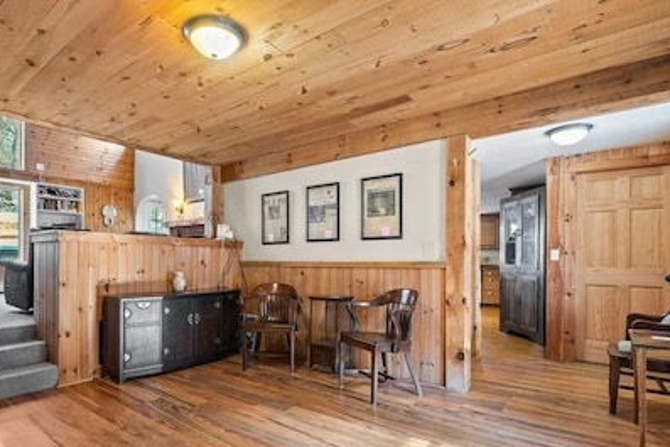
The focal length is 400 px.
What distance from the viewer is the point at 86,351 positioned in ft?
10.7

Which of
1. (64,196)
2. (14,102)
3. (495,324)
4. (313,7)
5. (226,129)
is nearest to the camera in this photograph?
(313,7)

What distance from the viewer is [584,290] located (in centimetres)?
433

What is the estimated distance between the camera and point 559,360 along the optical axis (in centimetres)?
427

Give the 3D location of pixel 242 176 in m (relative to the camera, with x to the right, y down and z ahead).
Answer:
(-1.18, -0.55, 4.90)

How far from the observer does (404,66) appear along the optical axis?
2.71 metres

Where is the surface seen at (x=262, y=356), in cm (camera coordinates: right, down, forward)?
(-82, 149, 416)

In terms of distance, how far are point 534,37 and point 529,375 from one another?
9.49 ft

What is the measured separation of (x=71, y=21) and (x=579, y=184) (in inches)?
182

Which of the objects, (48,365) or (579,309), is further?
(579,309)

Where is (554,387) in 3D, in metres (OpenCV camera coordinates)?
(1.84, 1.41, 3.42)

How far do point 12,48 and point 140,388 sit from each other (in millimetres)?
2526

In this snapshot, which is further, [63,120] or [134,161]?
[134,161]

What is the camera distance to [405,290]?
11.3 ft

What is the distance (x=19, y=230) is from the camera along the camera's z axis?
295 inches

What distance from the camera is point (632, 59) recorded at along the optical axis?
108 inches

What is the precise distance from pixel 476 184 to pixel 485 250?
193 inches

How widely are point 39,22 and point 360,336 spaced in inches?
115

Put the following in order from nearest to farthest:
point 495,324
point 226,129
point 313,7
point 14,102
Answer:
point 313,7 → point 14,102 → point 226,129 → point 495,324

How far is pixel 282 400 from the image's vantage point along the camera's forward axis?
9.46 ft

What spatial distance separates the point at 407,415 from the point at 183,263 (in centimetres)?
285

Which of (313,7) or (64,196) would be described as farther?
(64,196)

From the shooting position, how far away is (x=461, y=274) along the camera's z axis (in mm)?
3417
